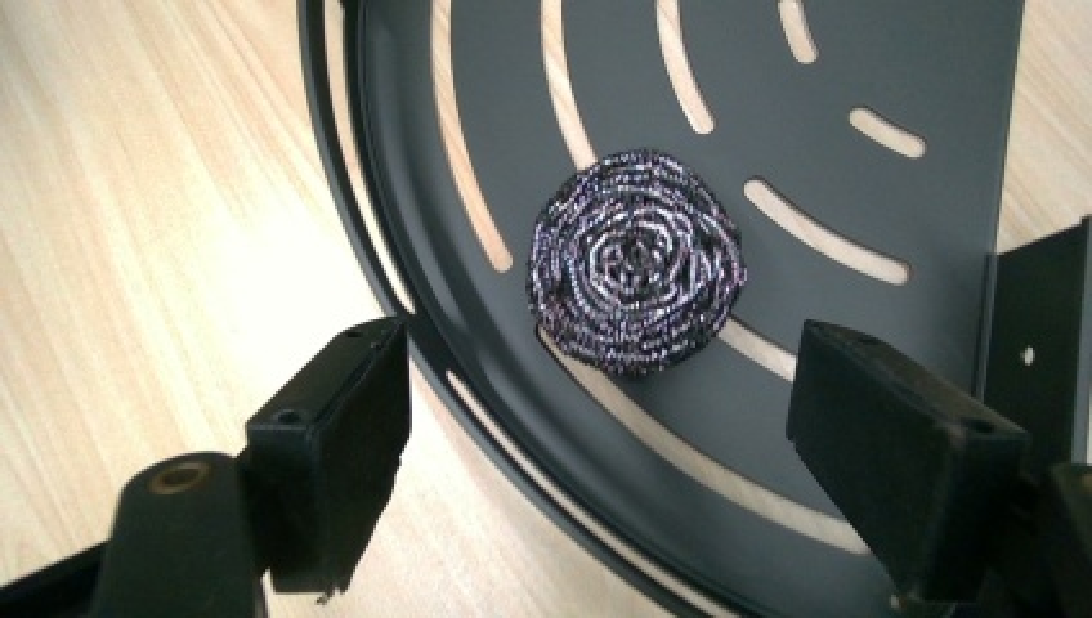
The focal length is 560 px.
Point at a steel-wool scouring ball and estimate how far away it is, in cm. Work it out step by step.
Pixel: (634, 261)
Edges: (538, 324), (723, 207)
Size in the image = sqrt((723 - 538)^2 + (324 - 207)^2) = 219 px
True size: about 5.7 cm
Distance = focal length * true size / size in the image = 560 * 5.7 / 219 = 14.6 cm
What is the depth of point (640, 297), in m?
0.142
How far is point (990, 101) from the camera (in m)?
0.175
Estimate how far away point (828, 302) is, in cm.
17.4
